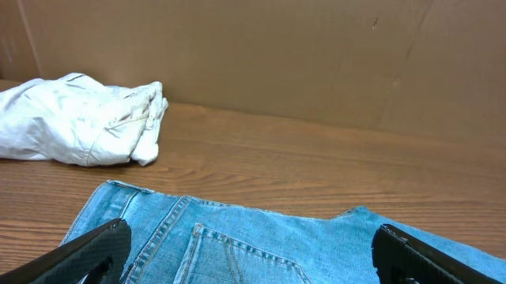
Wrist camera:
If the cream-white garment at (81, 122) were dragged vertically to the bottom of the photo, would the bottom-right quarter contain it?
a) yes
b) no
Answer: b) no
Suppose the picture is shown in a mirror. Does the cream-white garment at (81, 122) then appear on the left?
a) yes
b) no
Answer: b) no
